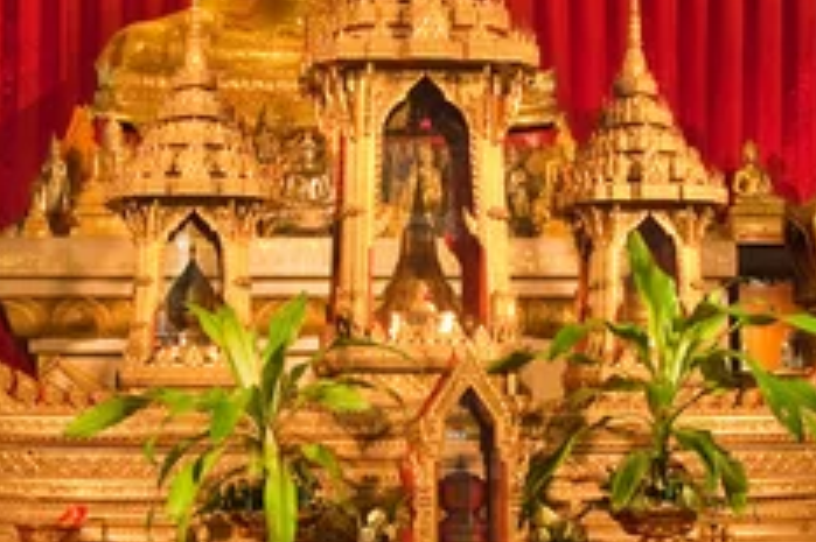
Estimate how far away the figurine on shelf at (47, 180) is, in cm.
655.9
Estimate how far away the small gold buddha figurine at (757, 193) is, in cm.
771.5
